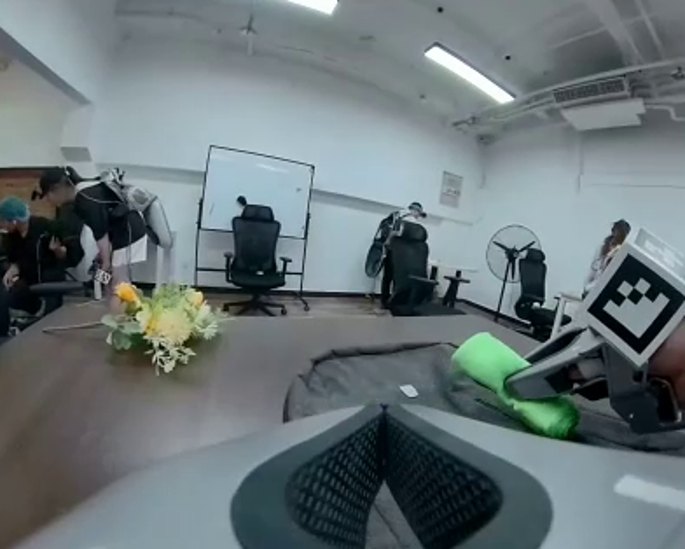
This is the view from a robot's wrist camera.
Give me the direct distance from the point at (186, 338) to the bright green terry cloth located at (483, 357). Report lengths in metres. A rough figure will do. roughly 0.45 metres
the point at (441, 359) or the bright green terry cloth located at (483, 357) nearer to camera The bright green terry cloth located at (483, 357), by the look of it.
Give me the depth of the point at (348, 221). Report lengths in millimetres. Its depth is about 3570 millimetres.
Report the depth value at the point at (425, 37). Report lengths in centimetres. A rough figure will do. The point at (425, 37) sits about 224 centimetres away.
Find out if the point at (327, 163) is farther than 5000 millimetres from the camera no
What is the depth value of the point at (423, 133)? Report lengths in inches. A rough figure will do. It's 142 inches away.
